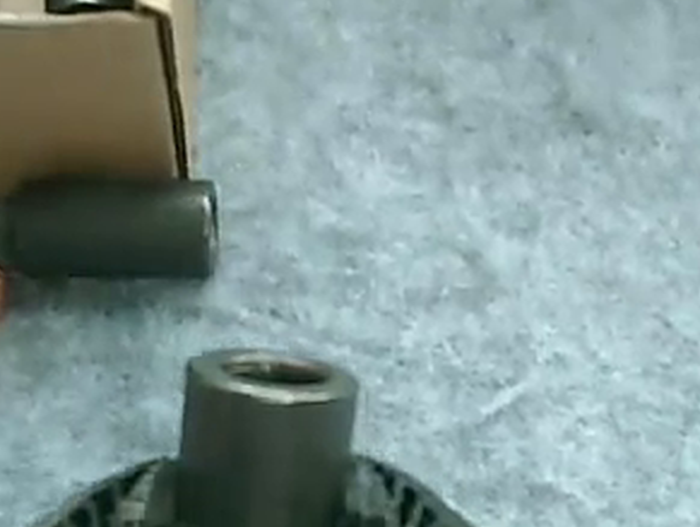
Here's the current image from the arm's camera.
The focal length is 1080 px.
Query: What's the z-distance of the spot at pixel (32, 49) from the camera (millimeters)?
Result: Maybe 170 mm.
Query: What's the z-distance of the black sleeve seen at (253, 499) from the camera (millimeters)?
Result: Maybe 109 mm.
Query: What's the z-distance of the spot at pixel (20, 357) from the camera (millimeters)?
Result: Maybe 191 mm.
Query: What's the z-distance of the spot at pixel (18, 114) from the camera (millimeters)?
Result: Maybe 184 mm.
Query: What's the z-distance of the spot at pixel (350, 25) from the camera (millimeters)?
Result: Maybe 233 mm.
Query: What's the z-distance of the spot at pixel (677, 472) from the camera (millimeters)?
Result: Maybe 187 mm.
